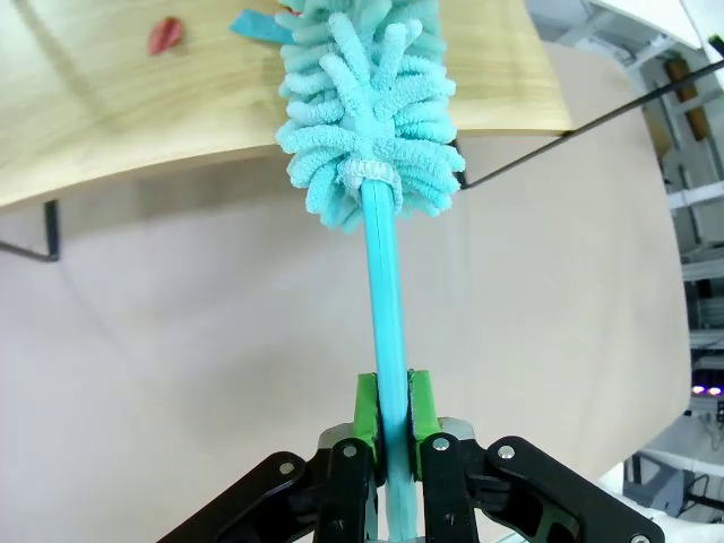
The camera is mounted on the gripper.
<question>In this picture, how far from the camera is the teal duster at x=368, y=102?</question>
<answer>Maybe 12.8cm.</answer>
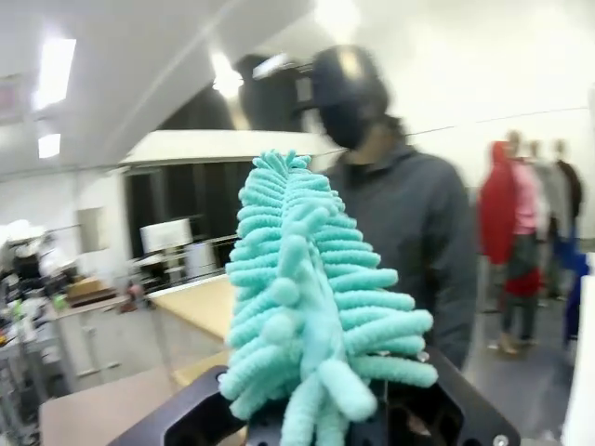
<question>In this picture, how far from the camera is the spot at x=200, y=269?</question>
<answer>Maybe 529.0cm.</answer>
